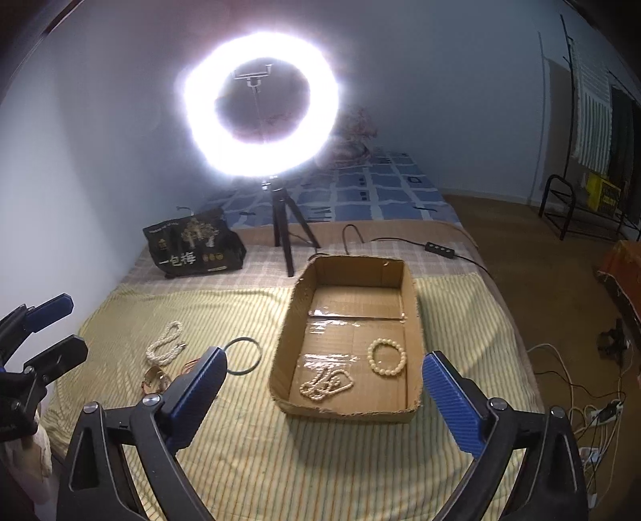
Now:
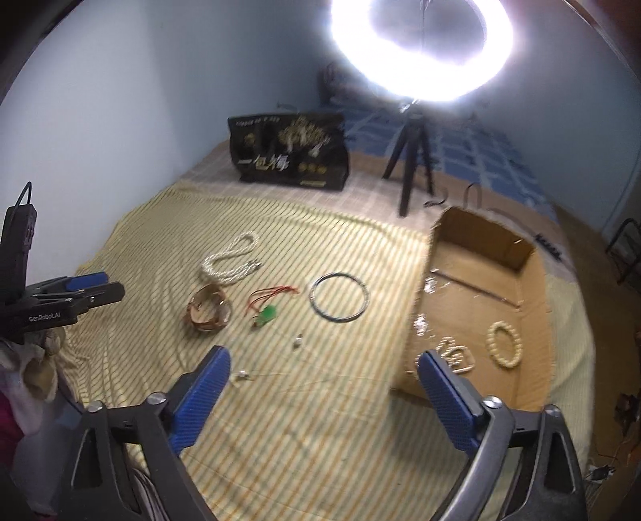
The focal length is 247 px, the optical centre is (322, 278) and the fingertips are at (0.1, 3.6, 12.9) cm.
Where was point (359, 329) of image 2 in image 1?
[257, 376]
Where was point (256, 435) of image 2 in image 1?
[201, 465]
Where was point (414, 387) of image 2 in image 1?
[301, 410]
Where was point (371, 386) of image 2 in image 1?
[270, 415]
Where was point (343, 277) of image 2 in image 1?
[242, 341]
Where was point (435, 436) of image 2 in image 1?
[333, 445]
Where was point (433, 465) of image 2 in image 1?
[337, 468]
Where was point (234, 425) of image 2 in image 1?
[186, 460]
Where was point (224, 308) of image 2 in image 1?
[165, 381]
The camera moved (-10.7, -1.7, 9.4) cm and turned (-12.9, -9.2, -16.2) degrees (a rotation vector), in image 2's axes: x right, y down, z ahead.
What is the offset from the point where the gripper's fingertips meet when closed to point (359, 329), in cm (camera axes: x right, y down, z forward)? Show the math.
In image 1: (257, 376)
Lens distortion: too large to triangulate
Estimated depth ~ 27.2 cm
Right of the camera ~ 4.2 cm
Down from the camera ~ 5.7 cm
From the fingertips = (right, down, depth) - fingertips = (4.2, 5.7, 27.2) - (0.1, 3.6, 12.9) = (4.1, 2.1, 14.3) cm
Would the fingertips close on that exact spot? no
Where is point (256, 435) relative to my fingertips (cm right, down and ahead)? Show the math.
In image 1: (201, 465)
Lens distortion: too large to triangulate
Estimated depth ~ 20.3 cm
Right of the camera ~ -6.6 cm
Down from the camera ~ 15.5 cm
From the fingertips = (right, down, depth) - fingertips = (-6.6, 15.5, 20.3) - (0.1, 3.6, 12.9) = (-6.7, 11.9, 7.4) cm
Would the fingertips close on that exact spot? no
